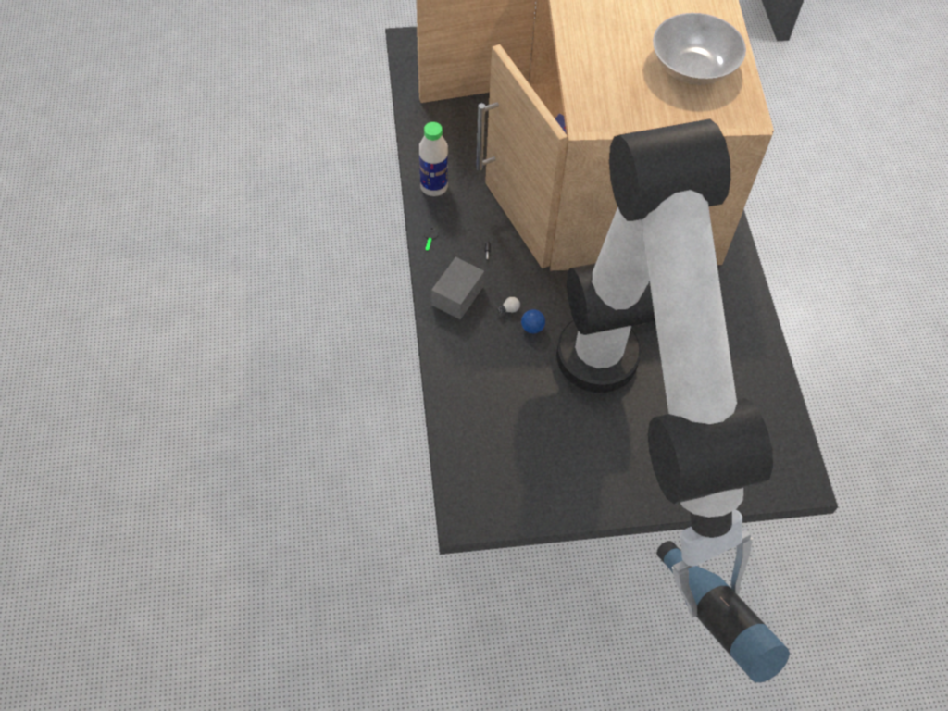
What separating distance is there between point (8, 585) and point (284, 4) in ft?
6.06

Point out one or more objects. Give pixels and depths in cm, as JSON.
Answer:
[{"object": "bowl", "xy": [698, 48], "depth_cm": 161.3}, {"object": "bottle", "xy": [433, 161], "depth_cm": 179.8}]

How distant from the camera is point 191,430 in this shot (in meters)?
2.38

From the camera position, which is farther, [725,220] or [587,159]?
[725,220]

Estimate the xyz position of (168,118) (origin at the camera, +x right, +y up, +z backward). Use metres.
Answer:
(-0.846, 0.659, -2.866)

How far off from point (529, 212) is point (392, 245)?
95.9 cm

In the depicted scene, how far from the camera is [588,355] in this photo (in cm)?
164.2

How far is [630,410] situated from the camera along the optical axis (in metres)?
1.66

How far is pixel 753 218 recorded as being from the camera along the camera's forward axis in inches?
107.48

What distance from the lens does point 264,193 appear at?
8.977 feet

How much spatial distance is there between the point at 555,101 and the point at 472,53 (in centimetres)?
18.8

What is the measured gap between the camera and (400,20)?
308.4cm

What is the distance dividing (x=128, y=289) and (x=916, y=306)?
197.5 cm

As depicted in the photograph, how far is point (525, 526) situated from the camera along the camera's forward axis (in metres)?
1.56

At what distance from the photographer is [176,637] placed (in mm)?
2134

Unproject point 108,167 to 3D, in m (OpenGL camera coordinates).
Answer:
(-0.980, 0.505, -2.772)

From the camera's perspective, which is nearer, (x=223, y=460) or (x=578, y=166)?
(x=578, y=166)

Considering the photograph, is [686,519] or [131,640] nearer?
[686,519]
